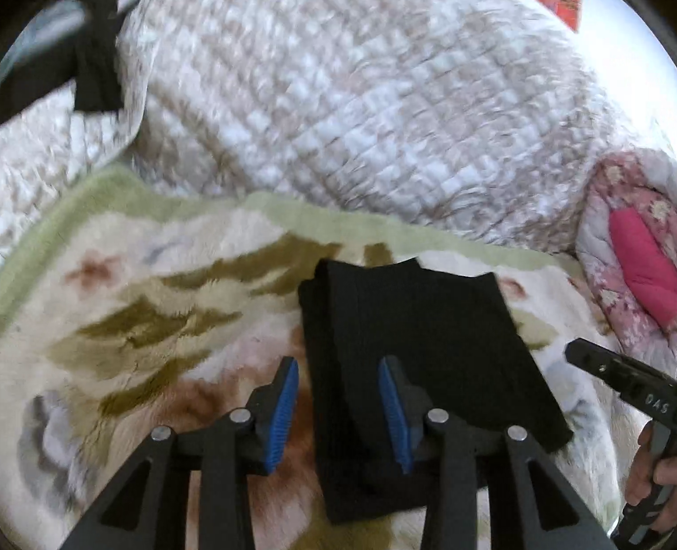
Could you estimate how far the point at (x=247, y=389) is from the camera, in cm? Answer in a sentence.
Measured from the camera, the point at (x=247, y=389) is 17.4 cm away.

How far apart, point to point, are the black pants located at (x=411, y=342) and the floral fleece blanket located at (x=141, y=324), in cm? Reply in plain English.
Straight-line distance, the black pants located at (x=411, y=342) to the floral fleece blanket located at (x=141, y=324): 19.8 cm.

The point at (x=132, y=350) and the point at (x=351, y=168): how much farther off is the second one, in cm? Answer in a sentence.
The camera's distance to the point at (x=351, y=168) is greater than its distance to the point at (x=132, y=350) by 20.4 cm.

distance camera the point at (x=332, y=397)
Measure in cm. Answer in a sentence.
Relative to the camera, the point at (x=332, y=397) sits at a depth of 15.2 cm.

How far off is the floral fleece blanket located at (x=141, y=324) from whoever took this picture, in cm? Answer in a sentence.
Measured from the camera, the floral fleece blanket located at (x=141, y=324) is 15.8 cm away.

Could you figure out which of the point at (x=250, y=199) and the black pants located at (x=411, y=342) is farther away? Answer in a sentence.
Between the point at (x=250, y=199) and the black pants located at (x=411, y=342), the one lying at greater depth is the point at (x=250, y=199).

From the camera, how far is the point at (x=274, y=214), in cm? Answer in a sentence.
In camera coordinates, the point at (x=274, y=214) has a depth of 29.1 cm.

